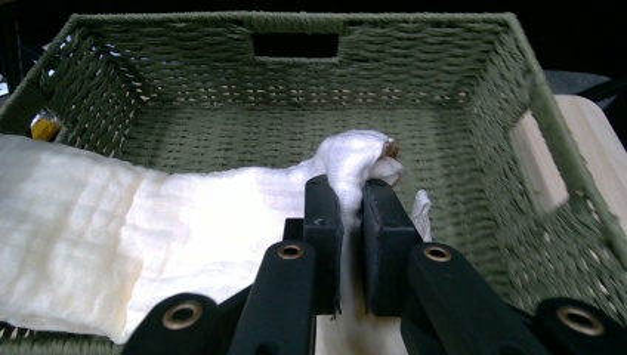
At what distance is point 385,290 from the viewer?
0.076 metres

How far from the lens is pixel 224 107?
37.5 cm

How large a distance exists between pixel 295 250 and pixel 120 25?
1.026ft

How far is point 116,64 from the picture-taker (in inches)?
12.67

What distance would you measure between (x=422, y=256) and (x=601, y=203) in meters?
0.180

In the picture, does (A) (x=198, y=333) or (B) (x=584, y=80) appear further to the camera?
(B) (x=584, y=80)

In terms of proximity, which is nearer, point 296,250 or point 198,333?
point 198,333

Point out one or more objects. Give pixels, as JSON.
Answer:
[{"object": "cloth", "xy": [184, 222]}]

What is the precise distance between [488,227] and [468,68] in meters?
0.157

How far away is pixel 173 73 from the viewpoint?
1.095 ft

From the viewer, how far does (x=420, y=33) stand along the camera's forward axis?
0.944 feet

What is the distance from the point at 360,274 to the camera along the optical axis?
89 millimetres

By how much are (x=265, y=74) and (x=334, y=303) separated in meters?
0.295

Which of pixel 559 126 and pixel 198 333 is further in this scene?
pixel 559 126

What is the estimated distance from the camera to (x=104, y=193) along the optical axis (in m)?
0.195

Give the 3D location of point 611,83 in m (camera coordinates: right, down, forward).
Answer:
(0.957, -0.301, 1.026)

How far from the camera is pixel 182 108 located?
376 millimetres

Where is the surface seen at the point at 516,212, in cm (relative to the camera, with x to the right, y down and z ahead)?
(16.4, 2.8, 25.6)
